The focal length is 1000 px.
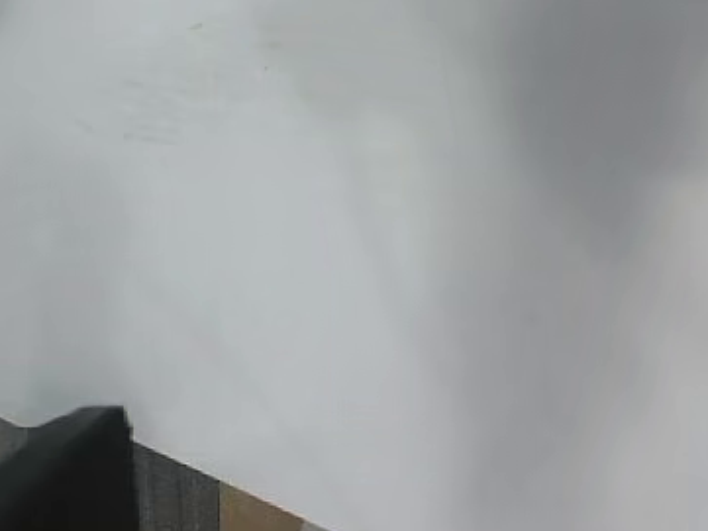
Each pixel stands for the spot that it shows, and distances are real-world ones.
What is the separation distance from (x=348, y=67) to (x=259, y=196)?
73 mm

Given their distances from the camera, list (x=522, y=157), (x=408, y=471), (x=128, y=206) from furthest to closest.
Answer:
(x=128, y=206)
(x=408, y=471)
(x=522, y=157)

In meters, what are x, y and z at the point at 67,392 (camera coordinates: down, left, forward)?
(0.064, 0.144, 0.533)

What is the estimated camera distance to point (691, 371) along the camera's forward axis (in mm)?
331

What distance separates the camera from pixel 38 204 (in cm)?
51.8

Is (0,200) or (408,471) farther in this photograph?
(0,200)

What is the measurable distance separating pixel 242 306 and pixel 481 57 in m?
0.161

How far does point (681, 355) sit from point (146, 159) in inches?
10.15

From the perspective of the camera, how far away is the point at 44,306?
530mm

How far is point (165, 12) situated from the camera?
0.446m

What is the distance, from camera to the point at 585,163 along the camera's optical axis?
34.0 centimetres

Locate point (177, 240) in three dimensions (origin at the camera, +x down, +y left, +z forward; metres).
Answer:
(-0.012, 0.079, 0.465)

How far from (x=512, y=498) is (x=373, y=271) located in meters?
0.103

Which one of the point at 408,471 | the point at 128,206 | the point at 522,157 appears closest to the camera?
the point at 522,157

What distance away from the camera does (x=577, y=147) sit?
341 mm

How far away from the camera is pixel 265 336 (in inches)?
17.42

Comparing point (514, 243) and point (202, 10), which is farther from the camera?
point (202, 10)

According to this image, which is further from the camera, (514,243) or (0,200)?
(0,200)

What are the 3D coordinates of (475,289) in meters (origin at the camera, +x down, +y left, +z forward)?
(0.009, -0.046, 0.376)

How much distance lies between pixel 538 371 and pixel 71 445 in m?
0.275

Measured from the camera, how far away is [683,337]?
331mm

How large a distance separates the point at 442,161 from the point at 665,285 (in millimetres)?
96

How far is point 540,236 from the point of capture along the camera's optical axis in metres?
0.356
